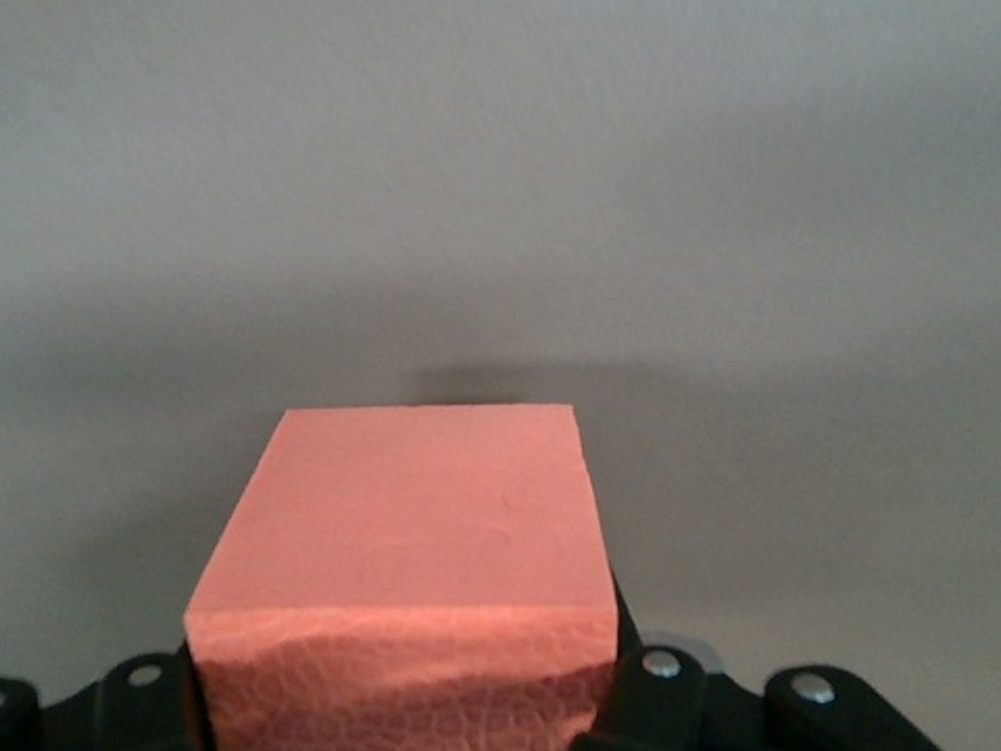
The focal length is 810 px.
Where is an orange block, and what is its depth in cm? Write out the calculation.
Position in the image: (403, 618)
Opposite edges: (194, 595), (612, 595)
Size in the image = 612 − 194 = 418 px
Physical size ≈ 5.8 cm
Distance from the camera = focal length × physical size ÷ size in the image = 810 × 5.8 ÷ 418 = 11.2 cm
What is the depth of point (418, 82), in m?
0.186
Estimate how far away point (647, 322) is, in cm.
20.1
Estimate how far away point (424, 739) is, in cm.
11.2
